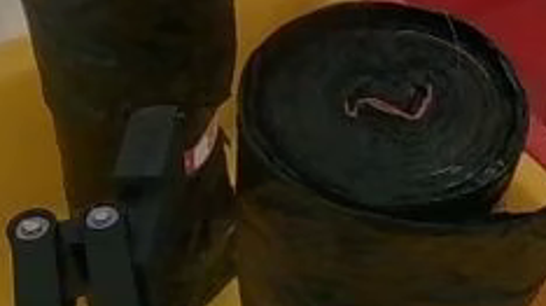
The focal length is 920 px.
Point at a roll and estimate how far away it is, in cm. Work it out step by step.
Pixel: (379, 108)
Edge pixels: (238, 175), (520, 157)
Apparent size = √((520 - 238)² + (175 - 157)²) = 283 px
Physical size ≈ 4.4 cm
Depth = focal length × physical size / apparent size = 920 × 4.4 / 283 = 14.3 cm
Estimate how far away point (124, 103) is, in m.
0.206
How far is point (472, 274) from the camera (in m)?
0.149
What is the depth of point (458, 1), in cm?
38.8
